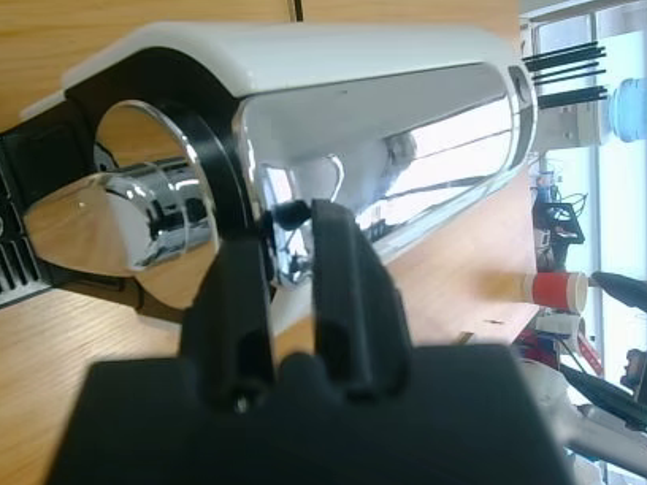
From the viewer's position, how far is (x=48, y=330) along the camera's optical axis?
0.270 meters

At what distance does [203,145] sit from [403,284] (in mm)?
502

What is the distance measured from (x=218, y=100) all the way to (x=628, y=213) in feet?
12.209

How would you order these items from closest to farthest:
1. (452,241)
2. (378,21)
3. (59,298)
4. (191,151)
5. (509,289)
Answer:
(191,151)
(59,298)
(378,21)
(452,241)
(509,289)

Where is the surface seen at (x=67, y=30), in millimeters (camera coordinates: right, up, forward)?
(-155, 128, 273)

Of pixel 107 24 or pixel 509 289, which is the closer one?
pixel 107 24

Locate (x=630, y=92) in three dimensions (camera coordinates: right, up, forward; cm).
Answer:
(176.2, 86.4, 287.5)

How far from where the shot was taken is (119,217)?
0.123m

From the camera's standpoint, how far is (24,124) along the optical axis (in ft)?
0.671

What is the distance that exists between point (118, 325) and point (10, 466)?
99mm

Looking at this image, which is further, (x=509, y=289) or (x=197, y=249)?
(x=509, y=289)

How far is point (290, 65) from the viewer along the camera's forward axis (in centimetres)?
12.8

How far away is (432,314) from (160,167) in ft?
1.925

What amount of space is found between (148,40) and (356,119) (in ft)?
0.210

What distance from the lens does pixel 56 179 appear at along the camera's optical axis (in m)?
0.199

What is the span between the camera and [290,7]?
0.421 m

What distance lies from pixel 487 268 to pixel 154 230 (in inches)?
30.29

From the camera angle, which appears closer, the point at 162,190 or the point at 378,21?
the point at 162,190

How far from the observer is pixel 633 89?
112.84 inches

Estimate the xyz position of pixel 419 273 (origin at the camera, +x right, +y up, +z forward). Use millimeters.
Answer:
(125, -41, 632)

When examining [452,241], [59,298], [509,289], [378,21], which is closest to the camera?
[59,298]

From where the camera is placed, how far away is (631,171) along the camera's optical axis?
3.171 m

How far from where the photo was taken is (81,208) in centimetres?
12.7
